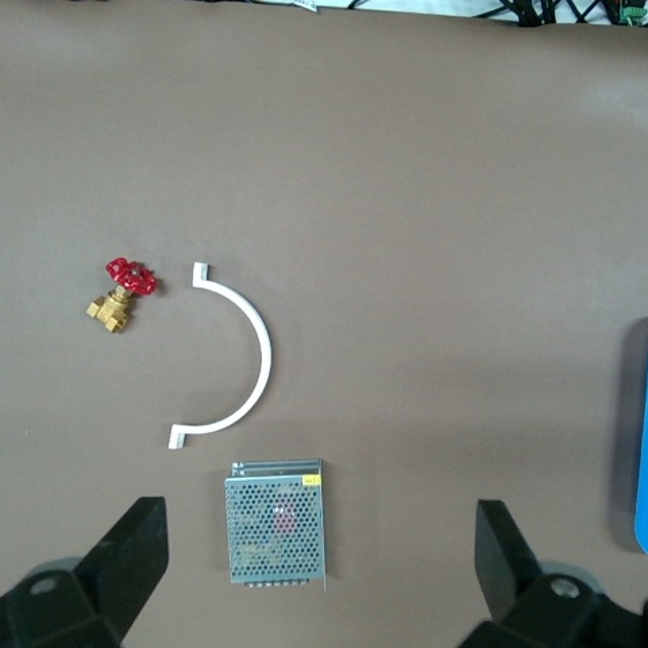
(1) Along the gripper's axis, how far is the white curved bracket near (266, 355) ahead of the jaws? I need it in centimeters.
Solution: 38.5 cm
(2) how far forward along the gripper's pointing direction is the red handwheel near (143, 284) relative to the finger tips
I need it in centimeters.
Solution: 37.7 cm
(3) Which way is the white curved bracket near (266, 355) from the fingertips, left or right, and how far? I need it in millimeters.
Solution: left 82 mm
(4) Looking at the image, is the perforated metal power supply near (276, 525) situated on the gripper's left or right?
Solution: left
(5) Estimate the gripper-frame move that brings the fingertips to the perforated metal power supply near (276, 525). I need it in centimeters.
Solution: left 7.1 cm, down 17.2 cm and forward 36.0 cm
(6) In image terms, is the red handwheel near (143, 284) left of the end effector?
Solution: yes
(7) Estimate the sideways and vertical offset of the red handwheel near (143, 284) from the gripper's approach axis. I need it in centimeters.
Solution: left 20.5 cm and up 7.6 cm
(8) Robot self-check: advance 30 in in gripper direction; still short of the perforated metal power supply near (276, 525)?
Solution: no
